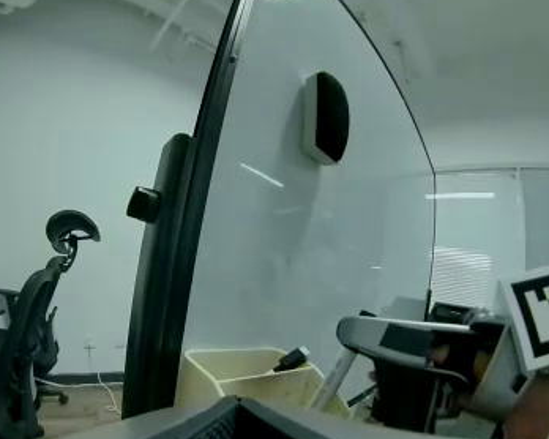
What distance is the surface at 111,390 from the camera at?
=> In camera coordinates, the surface at 111,390 has a depth of 1236 millimeters.
Estimate the distance between the camera and the surface at 145,169.
=> Judging by eye, the surface at 145,169 is 1825 millimeters from the camera.
Find the depth of the surface at 264,228.
=> The camera sees the surface at 264,228 at a depth of 239 millimeters.
If I'm looking through this camera, how far away is the surface at 385,198?
=> The camera is separated from the surface at 385,198 by 525 millimeters.
Camera-wise, the surface at 365,256 or the surface at 29,311, which is closer?
=> When the surface at 365,256 and the surface at 29,311 are compared by distance to the camera, the closer is the surface at 365,256.
